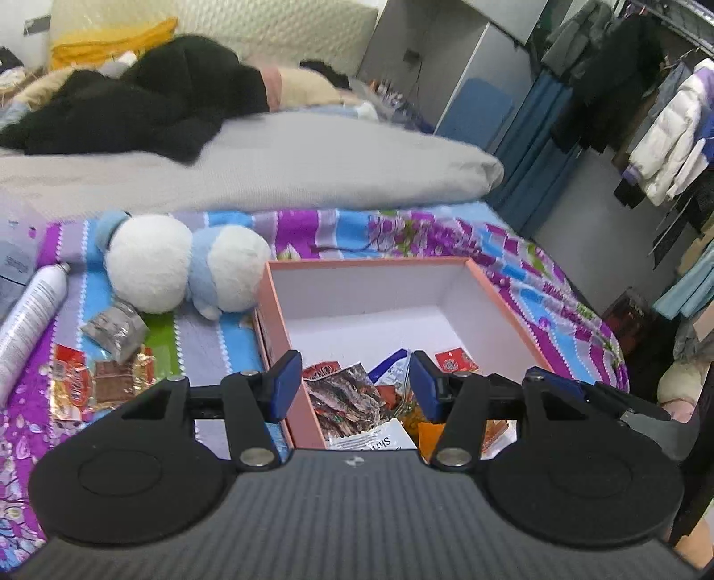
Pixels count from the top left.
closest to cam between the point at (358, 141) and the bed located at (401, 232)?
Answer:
In the comparison between the point at (358, 141) and the bed located at (401, 232), the closer to the camera is the bed located at (401, 232).
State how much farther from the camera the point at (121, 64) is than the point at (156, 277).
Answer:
Seen from the camera, the point at (121, 64) lies further off than the point at (156, 277) by about 0.30 m.
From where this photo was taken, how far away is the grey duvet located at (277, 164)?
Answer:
The image puts the grey duvet located at (277, 164) at a depth of 0.65 m.
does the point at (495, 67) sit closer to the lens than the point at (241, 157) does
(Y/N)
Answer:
N
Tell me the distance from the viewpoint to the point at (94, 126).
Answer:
In camera coordinates, the point at (94, 126) has a depth of 0.44 m.
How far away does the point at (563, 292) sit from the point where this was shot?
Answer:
The point at (563, 292) has a depth from the camera of 0.75 m.
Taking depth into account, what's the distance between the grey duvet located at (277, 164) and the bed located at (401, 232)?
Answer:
distance from the grey duvet located at (277, 164) to the bed located at (401, 232) is roughly 0.29 m
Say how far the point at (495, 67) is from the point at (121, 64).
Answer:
A string stretched from the point at (495, 67) to the point at (121, 64) would measure 1.97 m.
